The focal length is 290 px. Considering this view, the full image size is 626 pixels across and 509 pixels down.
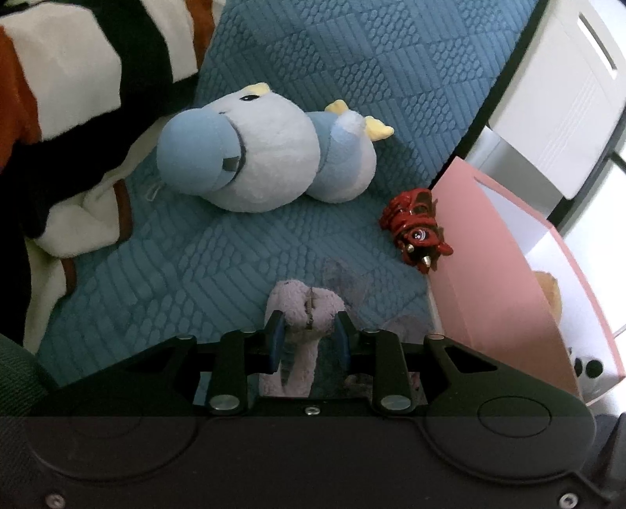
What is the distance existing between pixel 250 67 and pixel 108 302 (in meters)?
0.31

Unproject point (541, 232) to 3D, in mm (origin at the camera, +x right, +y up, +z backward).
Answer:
(450, 32, -456)

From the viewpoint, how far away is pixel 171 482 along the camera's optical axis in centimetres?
3.4

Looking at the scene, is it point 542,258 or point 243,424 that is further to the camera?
point 542,258

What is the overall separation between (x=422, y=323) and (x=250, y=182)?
218 millimetres

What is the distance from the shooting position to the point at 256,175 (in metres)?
0.23

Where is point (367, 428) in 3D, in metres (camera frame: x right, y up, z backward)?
(0.011, -0.037, -0.052)

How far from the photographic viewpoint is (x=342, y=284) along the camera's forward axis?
0.933 ft

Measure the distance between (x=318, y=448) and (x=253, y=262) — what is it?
225 millimetres

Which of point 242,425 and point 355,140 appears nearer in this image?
point 242,425

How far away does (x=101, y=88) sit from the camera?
0.18 metres

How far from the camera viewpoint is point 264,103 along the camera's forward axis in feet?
0.77

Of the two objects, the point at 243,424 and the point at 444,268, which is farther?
the point at 444,268

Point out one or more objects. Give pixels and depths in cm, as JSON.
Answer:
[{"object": "blue plush", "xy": [254, 153], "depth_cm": 22.4}, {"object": "blue quilt", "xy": [352, 70], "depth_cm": 32.0}, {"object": "red toy", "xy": [414, 227], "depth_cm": 33.7}]

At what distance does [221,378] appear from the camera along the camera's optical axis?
0.07 m

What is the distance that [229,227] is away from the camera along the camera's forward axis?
0.909 feet

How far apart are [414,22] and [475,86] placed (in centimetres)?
11.6

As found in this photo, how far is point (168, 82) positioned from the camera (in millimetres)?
274
